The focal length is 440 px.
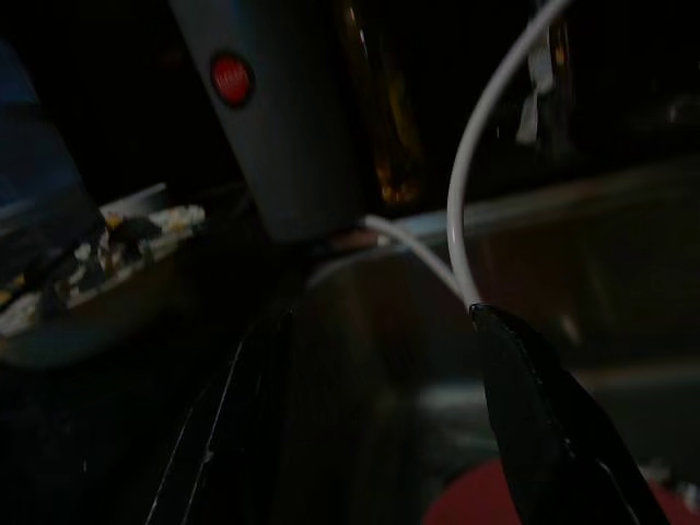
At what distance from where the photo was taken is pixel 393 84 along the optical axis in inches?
16.56

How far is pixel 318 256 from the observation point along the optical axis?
0.43 m

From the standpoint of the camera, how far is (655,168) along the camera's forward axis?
34.3 cm

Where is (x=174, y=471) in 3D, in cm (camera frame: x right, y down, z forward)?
(-2.4, 3.2, 6.3)

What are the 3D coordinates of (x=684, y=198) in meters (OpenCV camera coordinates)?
(0.254, -0.038, 0.331)

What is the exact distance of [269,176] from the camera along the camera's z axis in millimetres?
391

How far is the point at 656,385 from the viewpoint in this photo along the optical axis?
0.38m

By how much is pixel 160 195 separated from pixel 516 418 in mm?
559

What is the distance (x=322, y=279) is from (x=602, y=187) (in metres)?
0.25

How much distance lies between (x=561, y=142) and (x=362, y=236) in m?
0.20

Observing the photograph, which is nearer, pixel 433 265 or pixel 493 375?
pixel 493 375

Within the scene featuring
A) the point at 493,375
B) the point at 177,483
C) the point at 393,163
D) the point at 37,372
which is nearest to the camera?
the point at 177,483

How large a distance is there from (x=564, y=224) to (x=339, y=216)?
19.5cm

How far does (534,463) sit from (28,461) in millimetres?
249

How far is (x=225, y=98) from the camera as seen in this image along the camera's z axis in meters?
0.37

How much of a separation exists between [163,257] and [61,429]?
0.12m

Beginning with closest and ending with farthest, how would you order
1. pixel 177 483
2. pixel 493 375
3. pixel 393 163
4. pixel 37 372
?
pixel 177 483 → pixel 493 375 → pixel 37 372 → pixel 393 163

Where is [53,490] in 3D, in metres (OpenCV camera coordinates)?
(-0.130, 0.107, 0.196)

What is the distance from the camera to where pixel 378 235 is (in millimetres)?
422

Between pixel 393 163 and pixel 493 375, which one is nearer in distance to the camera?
pixel 493 375

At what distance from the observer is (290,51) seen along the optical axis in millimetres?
370

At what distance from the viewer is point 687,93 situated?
385mm

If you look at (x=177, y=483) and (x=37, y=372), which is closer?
(x=177, y=483)
